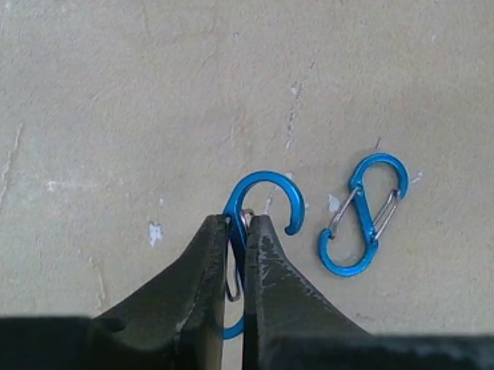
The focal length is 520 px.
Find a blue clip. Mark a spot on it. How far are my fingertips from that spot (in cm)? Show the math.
Where the fingertips would meet: at (240, 227), depth ≈ 14.8 cm
Blue clip: at (373, 228), depth ≈ 20.6 cm
Ahead = object depth − fingertip depth = 20.6 − 14.8 = 5.8 cm
Right of the fingertips ≈ 5.0 cm
Down from the fingertips ≈ 1.0 cm
Total distance = √(ahead² + right² + down²) = √(5.8² + 5.0² + 1.0²) = 7.7 cm
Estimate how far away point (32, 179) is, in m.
0.195
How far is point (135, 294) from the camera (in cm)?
8.8
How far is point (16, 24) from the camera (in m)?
0.197
